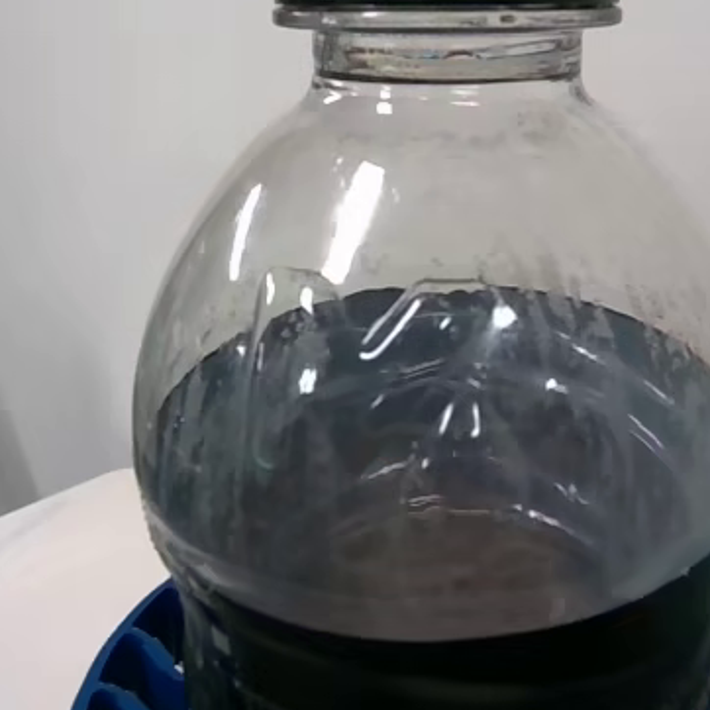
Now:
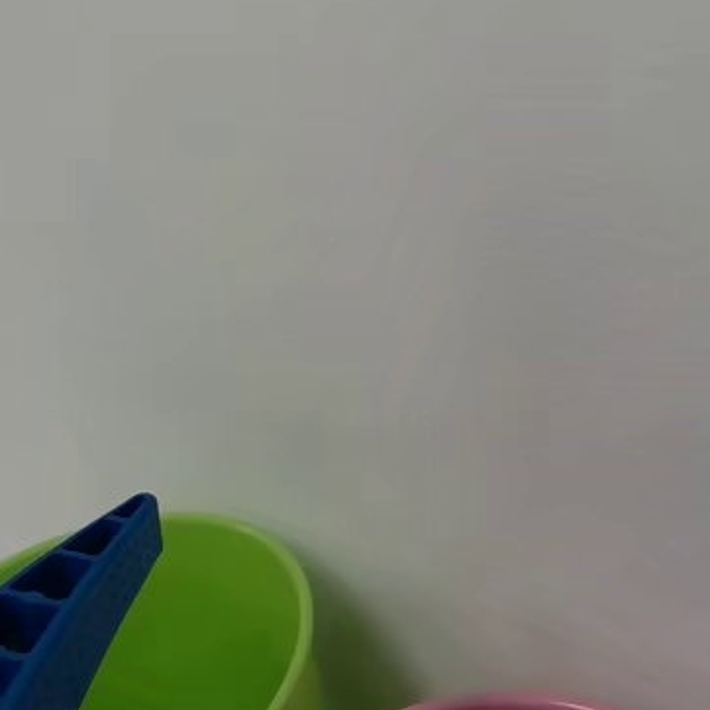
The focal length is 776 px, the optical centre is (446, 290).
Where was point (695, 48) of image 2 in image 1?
out of view
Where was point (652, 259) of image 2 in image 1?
out of view
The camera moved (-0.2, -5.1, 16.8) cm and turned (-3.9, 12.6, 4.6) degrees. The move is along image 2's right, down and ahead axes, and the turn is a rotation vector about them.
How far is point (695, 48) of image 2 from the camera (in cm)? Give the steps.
Match in image 1: out of view, so can't triangulate
Estimated depth ~ 18.8 cm
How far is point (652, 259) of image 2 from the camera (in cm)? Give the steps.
Match in image 1: out of view, so can't triangulate
Estimated depth ~ 21.2 cm
